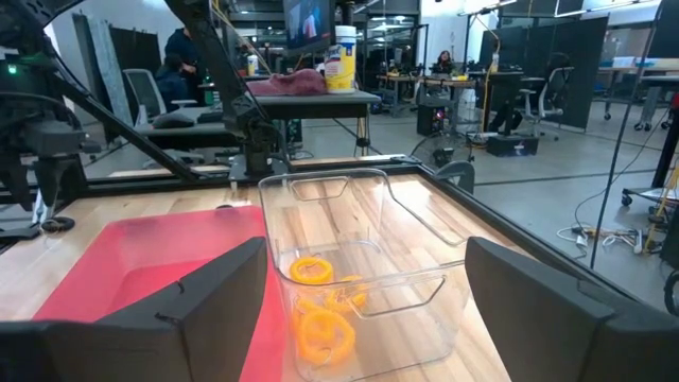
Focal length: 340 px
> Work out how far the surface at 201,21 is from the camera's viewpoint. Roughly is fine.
around 590 mm
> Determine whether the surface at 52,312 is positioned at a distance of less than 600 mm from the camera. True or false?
true
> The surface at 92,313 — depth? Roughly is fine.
around 336 mm
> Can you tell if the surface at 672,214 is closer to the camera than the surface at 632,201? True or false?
true
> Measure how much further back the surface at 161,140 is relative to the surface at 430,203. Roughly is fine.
around 364 mm
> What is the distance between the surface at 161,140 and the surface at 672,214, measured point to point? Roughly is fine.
around 2818 mm
